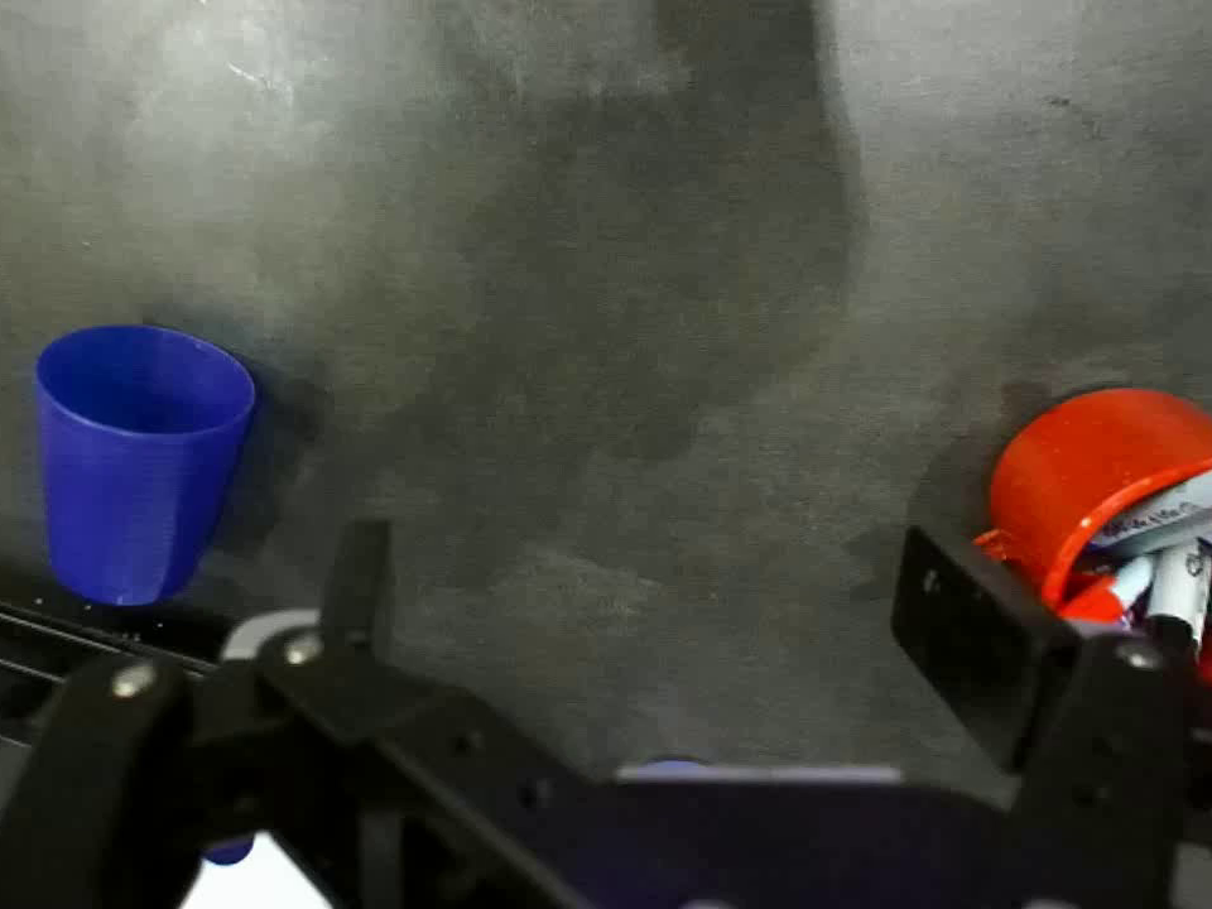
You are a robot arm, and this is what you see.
[request] Could you tell me whether the blue cup would fit into a gap 20 cm wide? Reply YES or NO.
[reply] YES
[request] Please estimate the real-world length of the blue cup, taking its longest visible dimension.
[reply] 12.2 cm
[request] How far back from the lens is the red-and-white marker?
[reply] 28.7 cm
